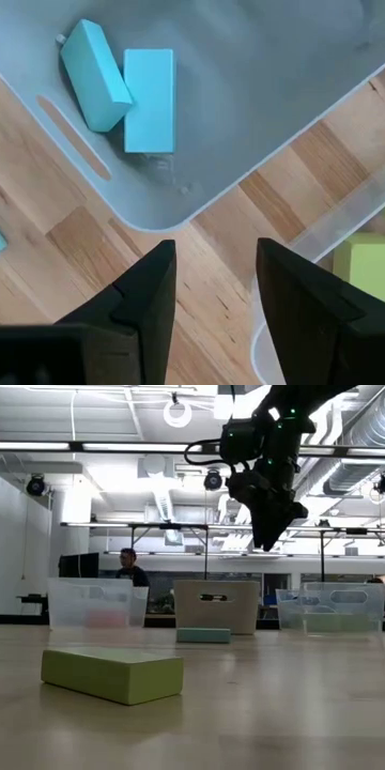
The blue-filled bin located at (x=288, y=64) sits 9.1 inches from the camera.
The distance between the lens and the point at (x=20, y=65) is 7.1 inches.
Measured from the camera, the point at (x=293, y=90) is 9.1 inches away.
The point at (x=330, y=187) is at a depth of 9.6 inches.
Along the camera's viewing axis, the point at (x=213, y=233) is 9.9 inches out.
Measured point to point, the blue-filled bin located at (x=288, y=64) and the point at (x=189, y=113) are 2.9 inches apart.
